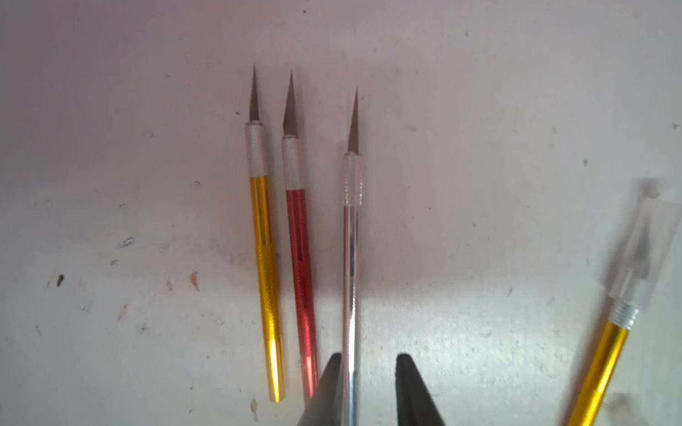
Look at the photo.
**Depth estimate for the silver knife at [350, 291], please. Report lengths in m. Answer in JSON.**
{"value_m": 0.135}

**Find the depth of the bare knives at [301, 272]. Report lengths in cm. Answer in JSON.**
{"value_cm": 13.3}

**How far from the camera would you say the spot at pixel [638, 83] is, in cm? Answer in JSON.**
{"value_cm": 10.6}

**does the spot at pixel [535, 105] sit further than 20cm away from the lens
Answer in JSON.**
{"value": false}

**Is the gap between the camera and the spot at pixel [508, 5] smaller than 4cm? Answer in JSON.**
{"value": false}

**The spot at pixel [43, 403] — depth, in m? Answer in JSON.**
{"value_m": 0.166}

